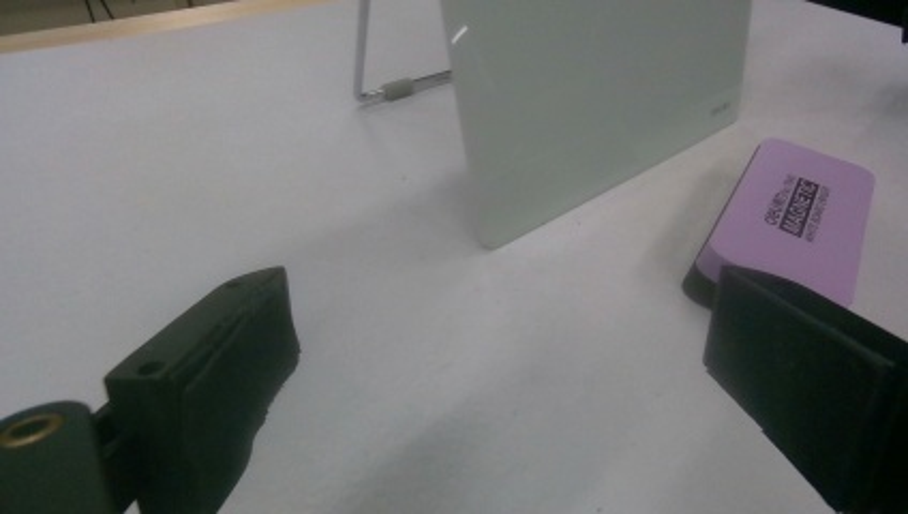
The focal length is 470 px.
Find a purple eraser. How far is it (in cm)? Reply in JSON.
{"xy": [789, 228], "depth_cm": 18.9}
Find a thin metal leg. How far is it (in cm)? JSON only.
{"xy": [407, 86], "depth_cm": 29.2}
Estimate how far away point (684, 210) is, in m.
0.237
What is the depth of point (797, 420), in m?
0.071
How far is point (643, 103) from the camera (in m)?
0.237
